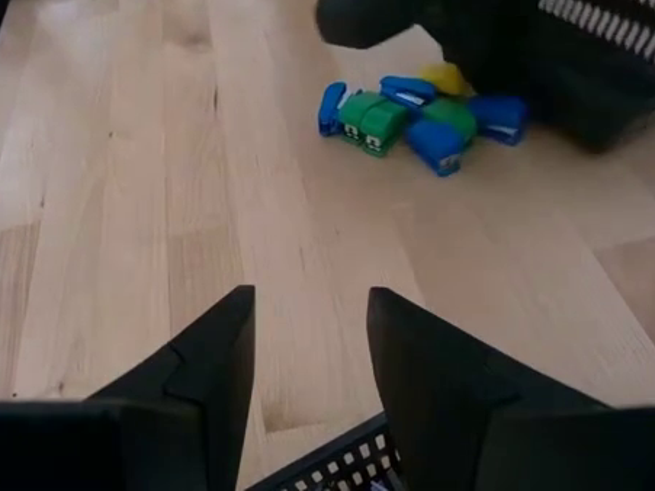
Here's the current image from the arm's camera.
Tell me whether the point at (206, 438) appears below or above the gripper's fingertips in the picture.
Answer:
In the picture, the point at (206, 438) is below the gripper's fingertips.
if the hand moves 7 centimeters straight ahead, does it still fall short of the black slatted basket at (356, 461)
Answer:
No.
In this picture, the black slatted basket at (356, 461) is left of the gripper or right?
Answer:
It's right for the black slatted basket at (356, 461).
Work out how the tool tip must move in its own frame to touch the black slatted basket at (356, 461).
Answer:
You'd move 2.1 centimeters to the right, 8.6 centimeters down and 3.7 centimeters forward.
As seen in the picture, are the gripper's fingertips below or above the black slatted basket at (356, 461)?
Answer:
In the picture, the gripper's fingertips are above the black slatted basket at (356, 461).
